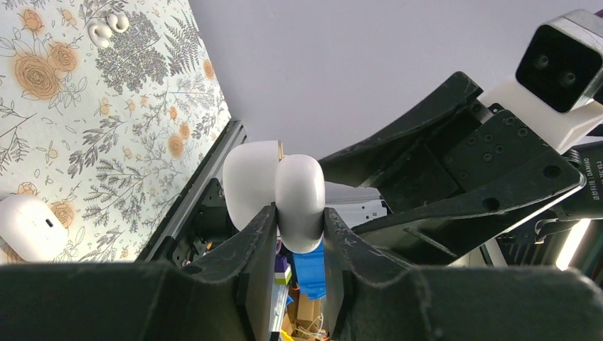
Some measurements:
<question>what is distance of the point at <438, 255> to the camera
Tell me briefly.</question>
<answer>Around 192 mm.</answer>
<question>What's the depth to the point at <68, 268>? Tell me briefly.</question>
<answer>The camera is 33 mm from the point at <68, 268>.</answer>
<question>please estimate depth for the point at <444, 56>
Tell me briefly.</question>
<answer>Close to 632 mm.</answer>
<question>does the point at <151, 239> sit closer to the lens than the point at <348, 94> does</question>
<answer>Yes</answer>
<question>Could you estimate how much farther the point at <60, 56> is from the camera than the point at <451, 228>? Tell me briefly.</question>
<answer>Close to 143 mm.</answer>
